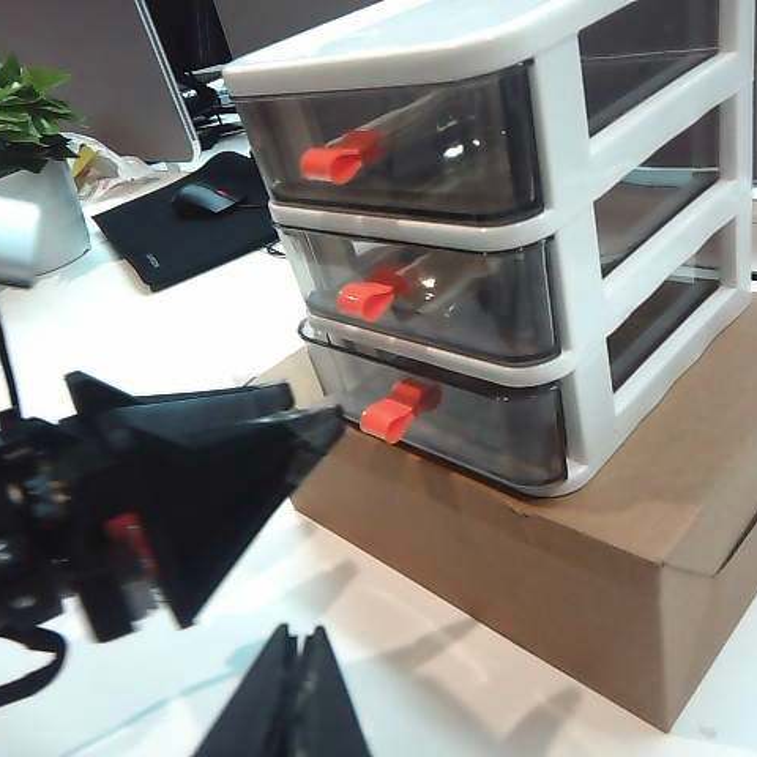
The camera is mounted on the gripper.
In this wrist-cam shot, is the cardboard box near (622, 579) on the left or the right side of the fingers? -> Right
how much further does the gripper need to advance to be level with the cardboard box near (622, 579) -> Around 110 millimetres
